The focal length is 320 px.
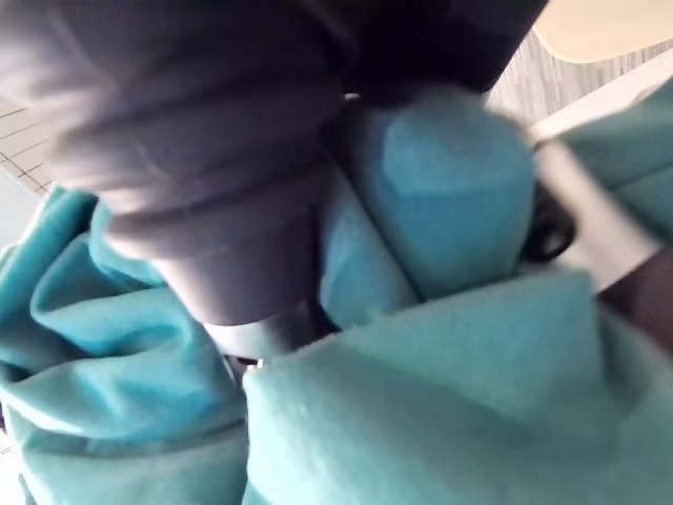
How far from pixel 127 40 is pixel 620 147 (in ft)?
0.344

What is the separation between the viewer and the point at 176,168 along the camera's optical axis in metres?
0.051

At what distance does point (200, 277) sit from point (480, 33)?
0.071m

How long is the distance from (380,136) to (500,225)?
0.029 meters

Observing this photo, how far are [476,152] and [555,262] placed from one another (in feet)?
0.115

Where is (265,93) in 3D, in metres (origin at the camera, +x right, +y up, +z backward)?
(-0.009, 0.026, -0.049)

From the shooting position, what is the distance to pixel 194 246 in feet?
0.185

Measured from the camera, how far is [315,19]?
0.048m

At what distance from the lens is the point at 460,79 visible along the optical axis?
0.220 ft

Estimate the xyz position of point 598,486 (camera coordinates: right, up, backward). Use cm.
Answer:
(4.4, -3.6, -5.0)

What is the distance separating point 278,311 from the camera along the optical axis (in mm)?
67

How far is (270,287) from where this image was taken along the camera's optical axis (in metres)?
0.064

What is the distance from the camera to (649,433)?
5.3cm

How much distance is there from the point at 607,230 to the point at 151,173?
8.7 centimetres

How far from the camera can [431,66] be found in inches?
2.58

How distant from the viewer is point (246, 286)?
0.063 metres

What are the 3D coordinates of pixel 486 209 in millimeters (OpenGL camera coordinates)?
(30, 10, -60)

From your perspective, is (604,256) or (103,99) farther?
(604,256)

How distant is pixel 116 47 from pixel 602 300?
0.313 ft

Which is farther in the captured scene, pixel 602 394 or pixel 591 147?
pixel 591 147
